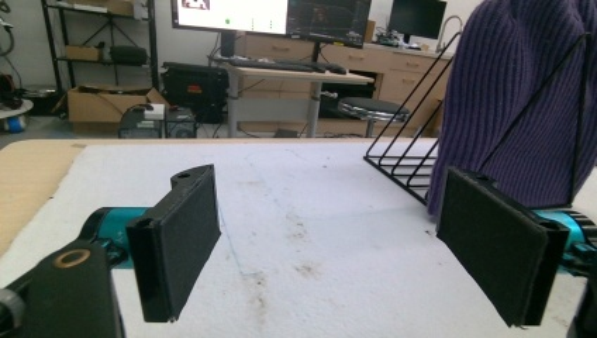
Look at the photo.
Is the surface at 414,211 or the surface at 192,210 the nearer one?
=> The surface at 192,210
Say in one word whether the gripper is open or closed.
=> open
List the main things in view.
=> gripper jaws, purple knitted fabric, black wire rack, table, monitors, stool, shelves, boxes
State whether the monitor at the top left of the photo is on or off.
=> turned on
